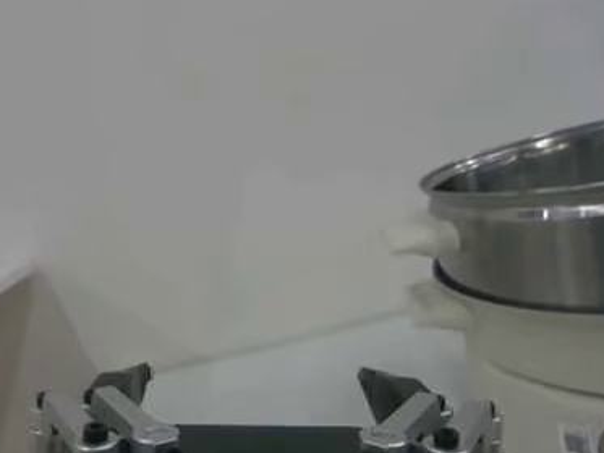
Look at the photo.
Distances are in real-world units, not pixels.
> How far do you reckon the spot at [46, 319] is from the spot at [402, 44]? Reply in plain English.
I get 61.9 centimetres.
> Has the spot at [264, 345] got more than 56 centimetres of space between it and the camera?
yep
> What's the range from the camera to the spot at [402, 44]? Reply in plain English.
I'd say 70.6 centimetres.
